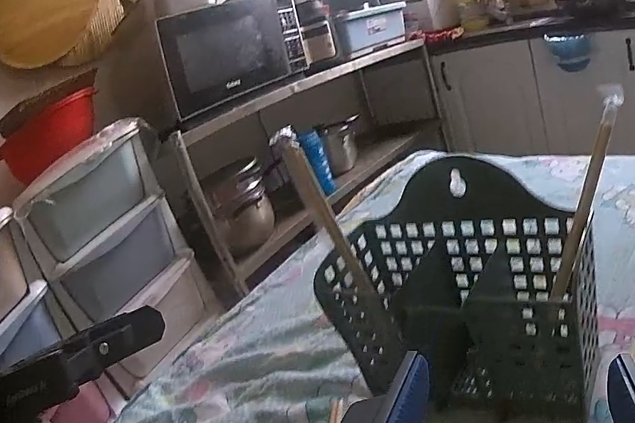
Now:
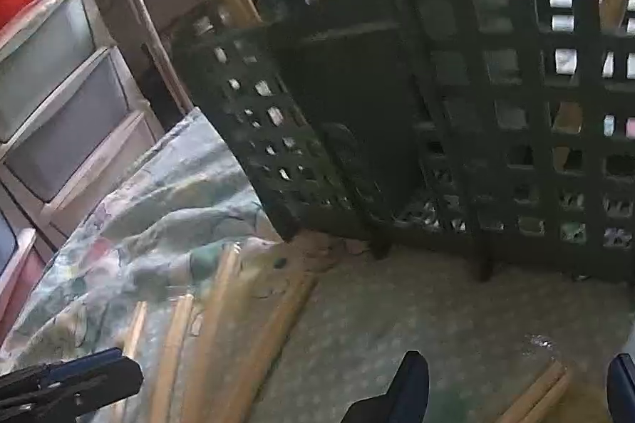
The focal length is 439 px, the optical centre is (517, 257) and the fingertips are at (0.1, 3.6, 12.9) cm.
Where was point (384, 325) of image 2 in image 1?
out of view
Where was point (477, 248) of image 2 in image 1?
[498, 405]
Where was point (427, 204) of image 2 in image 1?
[467, 379]
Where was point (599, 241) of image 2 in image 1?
[561, 400]
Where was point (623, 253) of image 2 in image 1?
[574, 405]
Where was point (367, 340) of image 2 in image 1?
out of view
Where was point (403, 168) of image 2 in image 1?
[456, 359]
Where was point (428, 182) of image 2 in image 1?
[470, 368]
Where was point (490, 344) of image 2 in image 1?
out of view
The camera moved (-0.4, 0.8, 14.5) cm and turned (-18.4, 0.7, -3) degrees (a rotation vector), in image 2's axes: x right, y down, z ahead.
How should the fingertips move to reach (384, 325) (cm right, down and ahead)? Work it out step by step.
Match in image 1: out of view, so can't triangulate
Depth ≈ 15.4 cm
Right of the camera ≈ -4.9 cm
Down from the camera ≈ 2.5 cm
Offset = (right, down, depth) - fingertips = (-4.9, 2.5, 15.4) - (0.1, 3.6, 12.9) = (-5.0, -1.1, 2.5) cm
Is that point where the fingertips would close? no
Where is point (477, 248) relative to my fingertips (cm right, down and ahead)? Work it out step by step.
Match in image 1: (498, 405)
Lens distortion: too large to triangulate
Depth ≈ 15.7 cm
Right of the camera = (x - centre x) · depth / focal length = (477 - 517) · 15.7 / 439 = -1.4 cm
Down from the camera = (y - centre y) · depth / focal length = (248 - 257) · 15.7 / 439 = -0.3 cm
Offset = (right, down, depth) - fingertips = (-1.4, -0.3, 15.7) - (0.1, 3.6, 12.9) = (-1.5, -3.9, 2.8) cm
Is that point where the fingertips would close? no
